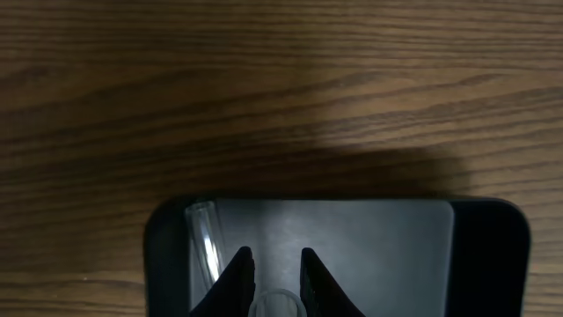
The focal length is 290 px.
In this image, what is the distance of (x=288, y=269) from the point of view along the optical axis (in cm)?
17.4

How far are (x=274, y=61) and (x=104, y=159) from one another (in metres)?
0.114

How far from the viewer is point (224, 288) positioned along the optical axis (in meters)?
0.069

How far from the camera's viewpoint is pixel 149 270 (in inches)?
5.15

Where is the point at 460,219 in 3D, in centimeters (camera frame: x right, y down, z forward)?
(11.1, 3.6, 16.9)

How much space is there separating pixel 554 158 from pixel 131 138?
0.263 metres

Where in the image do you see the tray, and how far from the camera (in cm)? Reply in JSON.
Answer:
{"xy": [163, 255], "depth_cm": 14.2}

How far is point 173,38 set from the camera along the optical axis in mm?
161

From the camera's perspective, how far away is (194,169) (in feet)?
0.550

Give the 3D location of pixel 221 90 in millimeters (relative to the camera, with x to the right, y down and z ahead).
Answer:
(-31, -40, 165)

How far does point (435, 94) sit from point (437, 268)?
10.8 centimetres

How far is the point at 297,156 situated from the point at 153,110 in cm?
8.8

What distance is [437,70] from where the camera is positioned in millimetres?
173

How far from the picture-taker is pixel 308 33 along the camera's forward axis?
0.551 ft

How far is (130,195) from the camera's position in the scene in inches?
6.58

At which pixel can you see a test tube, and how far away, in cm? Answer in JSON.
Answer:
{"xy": [277, 304], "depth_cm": 17.7}
